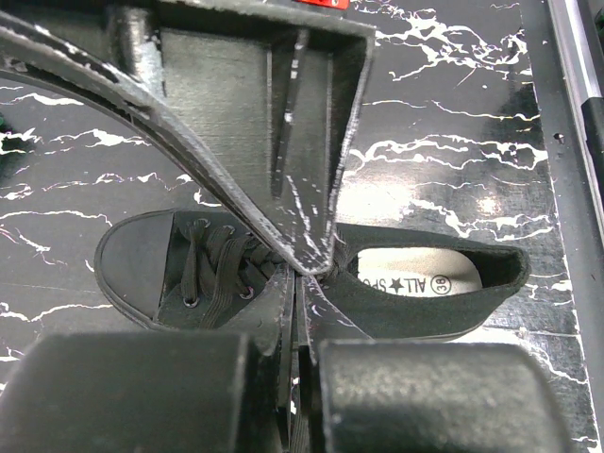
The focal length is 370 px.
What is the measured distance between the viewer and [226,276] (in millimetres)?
209

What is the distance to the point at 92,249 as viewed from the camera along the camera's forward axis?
0.880ft

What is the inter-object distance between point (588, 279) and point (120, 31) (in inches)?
12.50

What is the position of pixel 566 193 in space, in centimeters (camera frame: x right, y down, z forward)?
(20.6, -2.8, 28.5)

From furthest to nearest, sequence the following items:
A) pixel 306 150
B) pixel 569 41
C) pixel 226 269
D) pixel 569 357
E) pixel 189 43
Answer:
1. pixel 569 41
2. pixel 569 357
3. pixel 226 269
4. pixel 306 150
5. pixel 189 43

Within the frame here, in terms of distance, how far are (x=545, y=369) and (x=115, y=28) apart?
0.283 m

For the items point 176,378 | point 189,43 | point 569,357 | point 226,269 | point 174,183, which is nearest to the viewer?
point 176,378

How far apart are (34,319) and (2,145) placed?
156 mm

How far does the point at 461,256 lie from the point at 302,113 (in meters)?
0.166

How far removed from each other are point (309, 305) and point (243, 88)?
62 mm

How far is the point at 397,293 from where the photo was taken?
0.765 ft

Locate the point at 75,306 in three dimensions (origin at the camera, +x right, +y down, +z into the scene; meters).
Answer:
(-0.158, 0.053, 0.254)

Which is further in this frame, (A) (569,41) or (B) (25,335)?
(A) (569,41)

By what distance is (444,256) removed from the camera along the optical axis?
0.235 meters

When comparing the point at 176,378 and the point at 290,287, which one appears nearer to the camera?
the point at 176,378

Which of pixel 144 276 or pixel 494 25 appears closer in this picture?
pixel 144 276

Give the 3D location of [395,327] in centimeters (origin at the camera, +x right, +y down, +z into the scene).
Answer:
(5.2, 5.5, 20.7)

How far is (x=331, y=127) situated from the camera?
11.5cm

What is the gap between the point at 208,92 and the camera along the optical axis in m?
0.095

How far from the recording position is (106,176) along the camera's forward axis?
0.951ft

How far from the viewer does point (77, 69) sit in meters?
0.072

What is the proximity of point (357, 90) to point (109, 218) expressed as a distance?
0.784 feet

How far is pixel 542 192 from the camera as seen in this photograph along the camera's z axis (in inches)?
10.93
